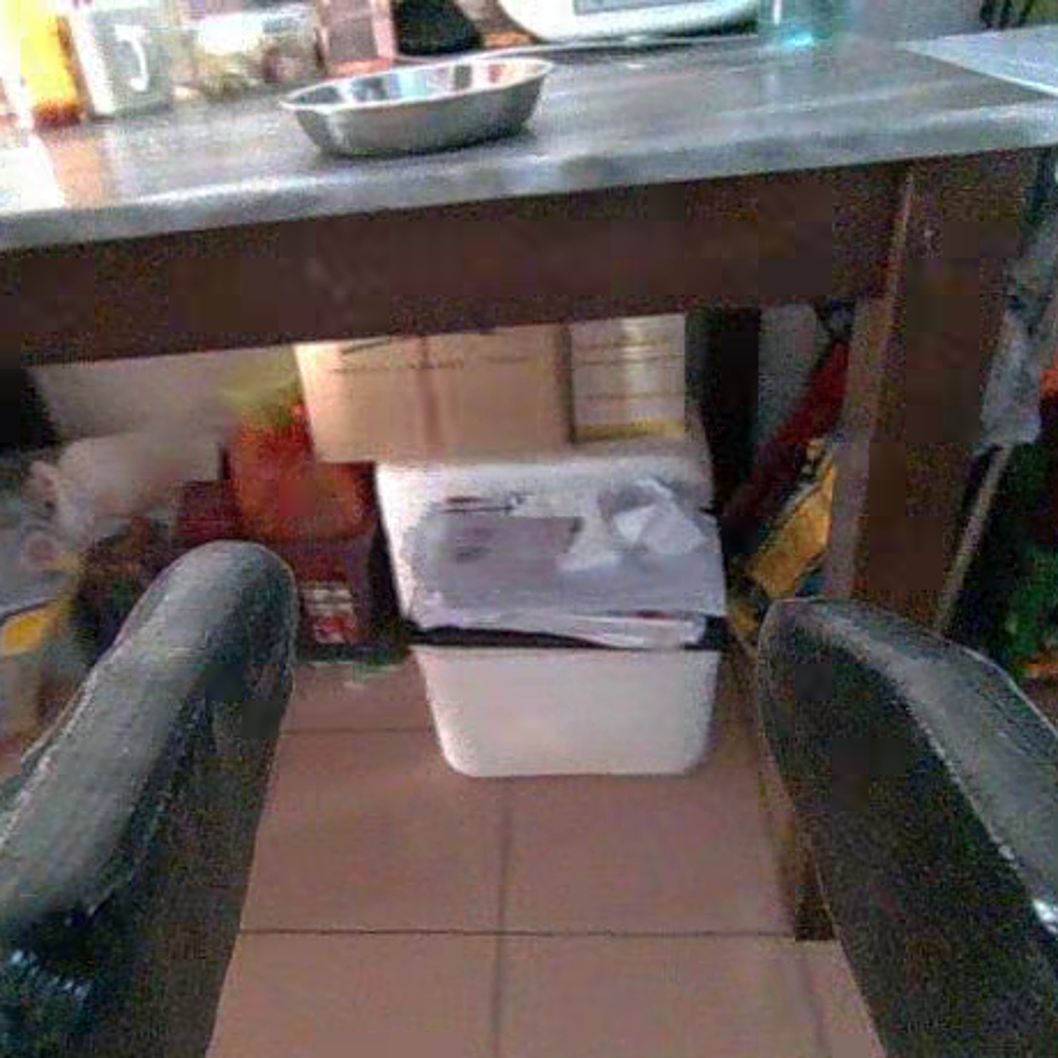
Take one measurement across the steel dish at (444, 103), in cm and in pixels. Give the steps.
True span ≈ 13.3 cm
Opposite edges: (298, 122), (541, 92)
Apparent span = sqrt((541 - 298)^2 + (122 - 92)^2) = 245 px
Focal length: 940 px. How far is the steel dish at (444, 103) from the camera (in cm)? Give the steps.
Depth = focal length * true span / apparent span = 940 * 13.3 / 245 = 51.0 cm
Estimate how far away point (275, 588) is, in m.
0.10
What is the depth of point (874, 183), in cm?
48.4
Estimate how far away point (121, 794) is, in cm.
6.2
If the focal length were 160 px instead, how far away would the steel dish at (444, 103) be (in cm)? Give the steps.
Depth = focal length * true span / apparent span = 160 * 13.3 / 245 = 8.7 cm
